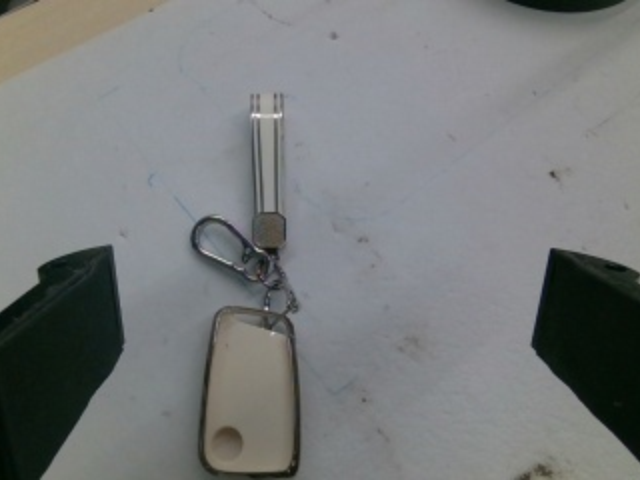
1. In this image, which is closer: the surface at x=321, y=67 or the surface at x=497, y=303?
surface at x=497, y=303
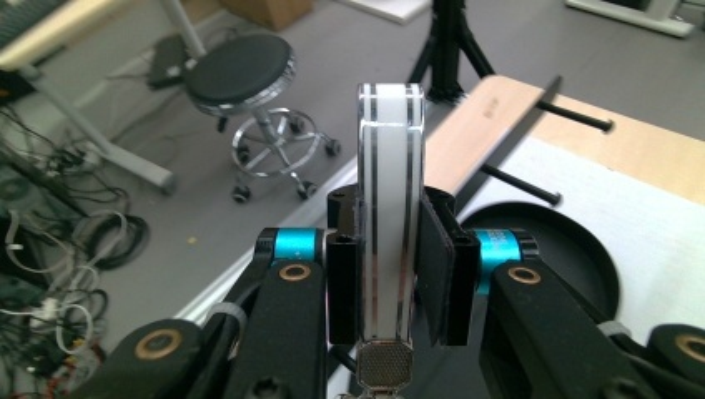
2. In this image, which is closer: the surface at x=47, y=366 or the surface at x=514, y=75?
surface at x=47, y=366
